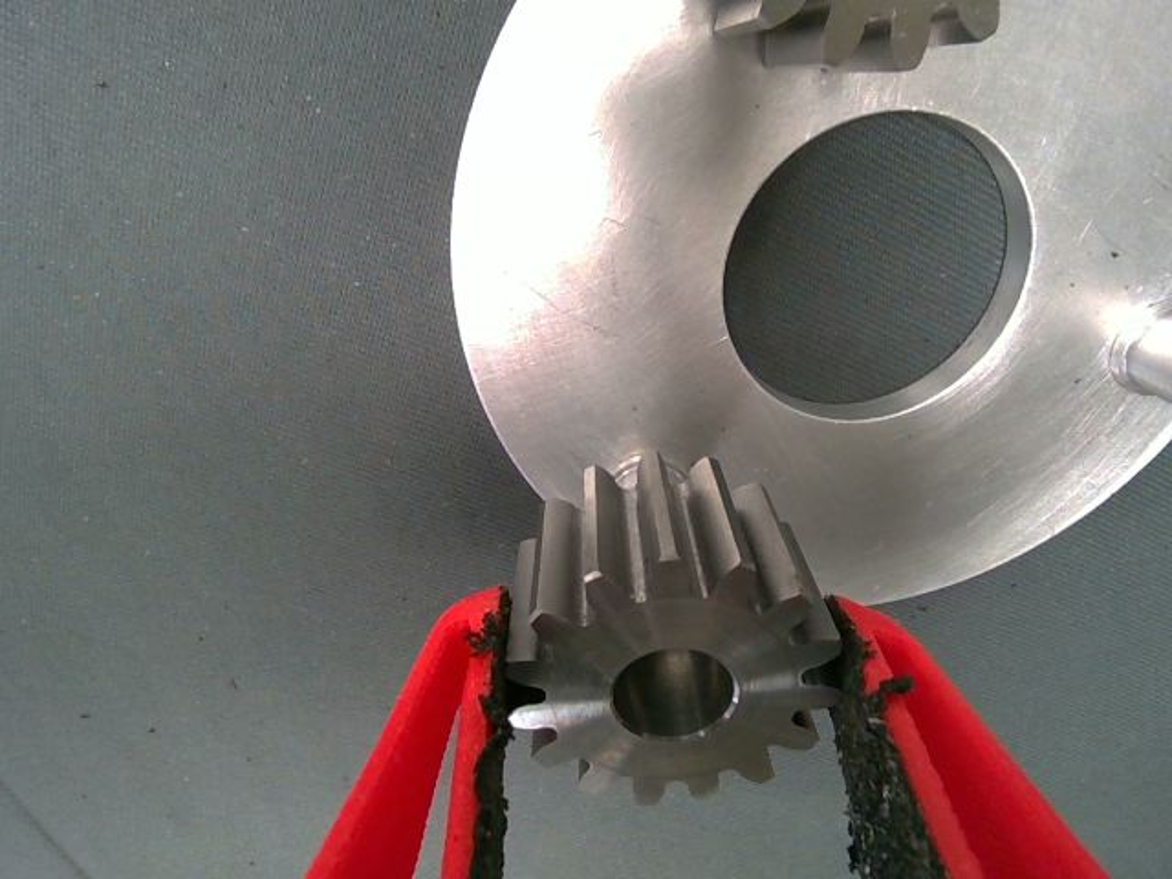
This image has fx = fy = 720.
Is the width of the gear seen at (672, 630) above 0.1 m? No.
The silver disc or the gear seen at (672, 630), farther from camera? The silver disc.
